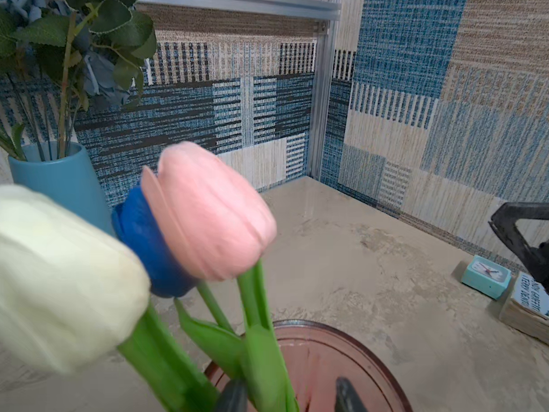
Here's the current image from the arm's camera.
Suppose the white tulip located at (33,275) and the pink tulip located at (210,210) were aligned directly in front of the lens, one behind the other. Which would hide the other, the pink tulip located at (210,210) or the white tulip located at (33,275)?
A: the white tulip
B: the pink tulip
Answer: A
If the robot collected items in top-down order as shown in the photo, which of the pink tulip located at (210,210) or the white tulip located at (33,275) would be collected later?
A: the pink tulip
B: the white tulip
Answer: B
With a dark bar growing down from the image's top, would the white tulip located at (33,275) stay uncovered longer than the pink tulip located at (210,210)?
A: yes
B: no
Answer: A
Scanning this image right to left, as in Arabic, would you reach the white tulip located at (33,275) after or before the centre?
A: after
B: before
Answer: A
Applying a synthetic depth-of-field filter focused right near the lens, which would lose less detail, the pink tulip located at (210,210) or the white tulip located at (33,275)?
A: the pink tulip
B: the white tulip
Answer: B
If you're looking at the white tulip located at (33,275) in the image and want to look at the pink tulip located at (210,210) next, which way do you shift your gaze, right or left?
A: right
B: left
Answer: A
